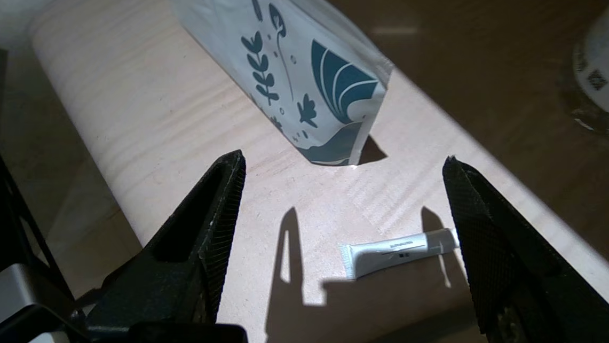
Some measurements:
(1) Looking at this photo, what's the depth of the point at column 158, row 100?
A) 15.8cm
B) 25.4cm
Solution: B) 25.4cm
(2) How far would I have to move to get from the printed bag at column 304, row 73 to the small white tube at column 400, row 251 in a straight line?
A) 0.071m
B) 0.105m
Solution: B) 0.105m
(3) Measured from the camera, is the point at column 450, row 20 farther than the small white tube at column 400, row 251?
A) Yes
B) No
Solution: A) Yes
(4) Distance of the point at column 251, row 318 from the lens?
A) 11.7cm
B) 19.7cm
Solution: B) 19.7cm
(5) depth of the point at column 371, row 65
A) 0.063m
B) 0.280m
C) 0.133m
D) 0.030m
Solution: C) 0.133m
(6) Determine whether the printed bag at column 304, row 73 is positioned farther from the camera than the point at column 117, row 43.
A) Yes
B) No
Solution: B) No
